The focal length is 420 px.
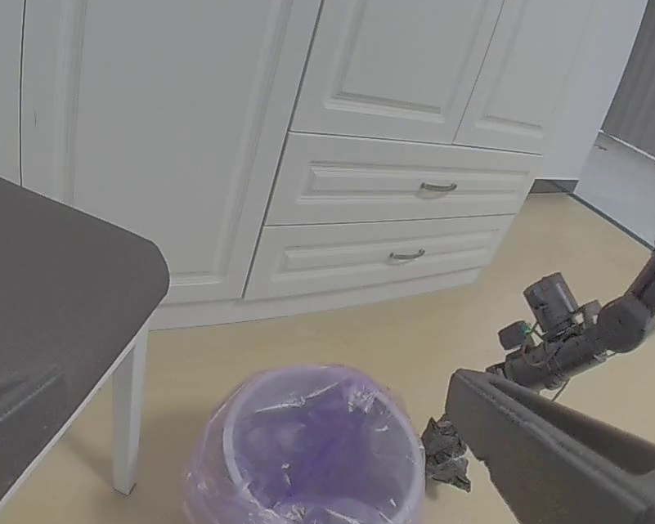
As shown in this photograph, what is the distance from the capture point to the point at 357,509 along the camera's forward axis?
413 millimetres

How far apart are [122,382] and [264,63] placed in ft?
1.497

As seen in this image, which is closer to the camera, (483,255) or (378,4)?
(378,4)

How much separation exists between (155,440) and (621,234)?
259.5 cm

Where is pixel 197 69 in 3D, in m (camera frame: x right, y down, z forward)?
(-0.173, -0.259, 0.514)

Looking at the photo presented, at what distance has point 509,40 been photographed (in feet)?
2.532

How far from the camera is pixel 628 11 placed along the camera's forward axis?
6.103 ft

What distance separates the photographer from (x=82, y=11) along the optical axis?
1.283 ft

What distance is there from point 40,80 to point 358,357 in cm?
80.3

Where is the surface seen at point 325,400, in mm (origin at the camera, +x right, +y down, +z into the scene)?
(1, 177, 545)

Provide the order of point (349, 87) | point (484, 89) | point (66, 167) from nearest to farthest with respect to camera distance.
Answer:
1. point (66, 167)
2. point (349, 87)
3. point (484, 89)

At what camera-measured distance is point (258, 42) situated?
0.531 m

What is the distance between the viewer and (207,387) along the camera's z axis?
0.760 metres

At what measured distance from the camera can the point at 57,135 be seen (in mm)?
473

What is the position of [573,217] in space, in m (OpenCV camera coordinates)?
(1.383, -0.195, 2.253)

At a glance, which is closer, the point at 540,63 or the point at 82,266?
the point at 82,266

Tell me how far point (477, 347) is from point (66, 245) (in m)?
1.019

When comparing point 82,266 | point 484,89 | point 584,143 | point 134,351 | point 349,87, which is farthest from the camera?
point 584,143

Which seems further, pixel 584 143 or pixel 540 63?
pixel 584 143

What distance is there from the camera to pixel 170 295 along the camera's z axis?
0.761 meters

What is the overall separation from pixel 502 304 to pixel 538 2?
0.859 metres

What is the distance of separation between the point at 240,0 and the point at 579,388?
118.7 centimetres

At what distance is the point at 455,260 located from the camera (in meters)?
1.174
